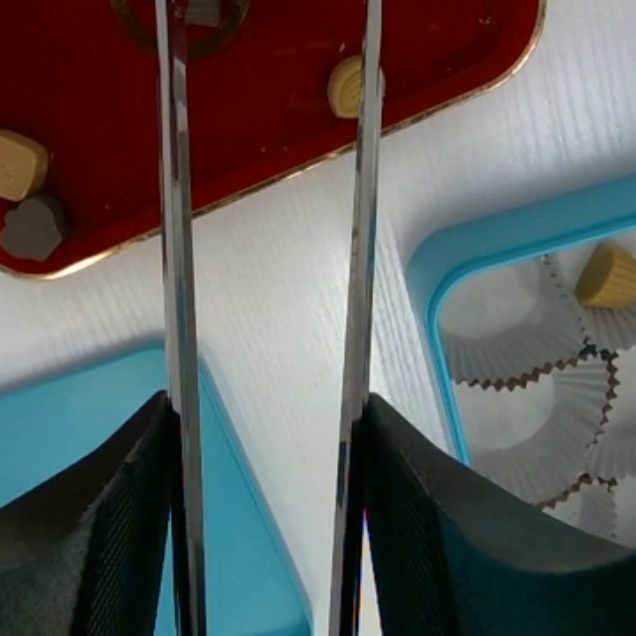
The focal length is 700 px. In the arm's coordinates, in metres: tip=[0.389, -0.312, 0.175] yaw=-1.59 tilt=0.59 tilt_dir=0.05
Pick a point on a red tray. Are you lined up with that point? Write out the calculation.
Red tray: at (52, 57)
Where the gripper would land: (285, 264)
Offset right in the picture ≈ -0.094 m
Offset up in the picture ≈ 0.082 m
Picture right, in the arm's axes = (cos(yaw), sin(yaw)) = (cos(-1.59), sin(-1.59)) = (-0.019, -1.000)
Picture up, in the arm's axes = (-sin(yaw), cos(yaw)) = (1.000, -0.019)
Move = offset right * picture right + offset up * picture up = -0.094 * (-0.019, -1.000) + 0.082 * (1.000, -0.019) = (0.084, 0.092) m
Target = tip + move = (0.389, -0.312) + (0.084, 0.092) = (0.473, -0.220) m
Length of the move = sqrt(0.084^2 + 0.092^2) = 0.125 m
Lined up (within 0.02 m)? 0.125 >= 0.02, so no
